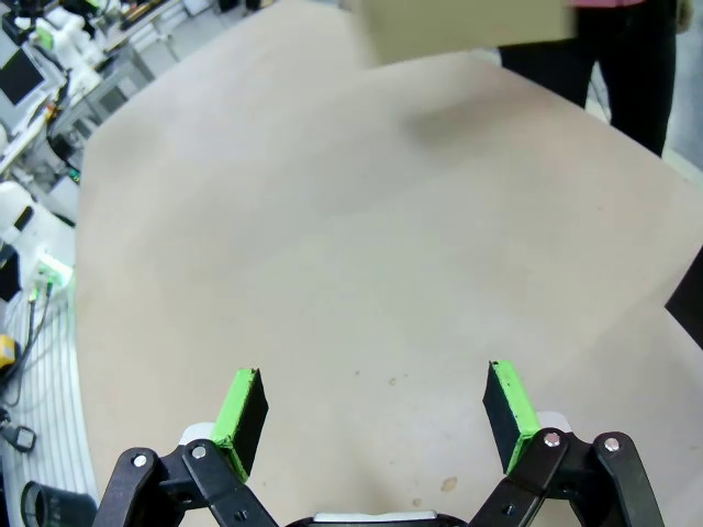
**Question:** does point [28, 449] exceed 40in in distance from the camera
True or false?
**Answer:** false

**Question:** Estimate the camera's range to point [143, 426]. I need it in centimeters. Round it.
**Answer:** 31cm

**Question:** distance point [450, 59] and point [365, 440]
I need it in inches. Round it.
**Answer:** 17in

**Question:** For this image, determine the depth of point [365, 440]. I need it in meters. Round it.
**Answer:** 0.25m

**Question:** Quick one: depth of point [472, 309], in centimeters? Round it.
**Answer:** 27cm

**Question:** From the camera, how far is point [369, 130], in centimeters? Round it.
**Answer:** 41cm

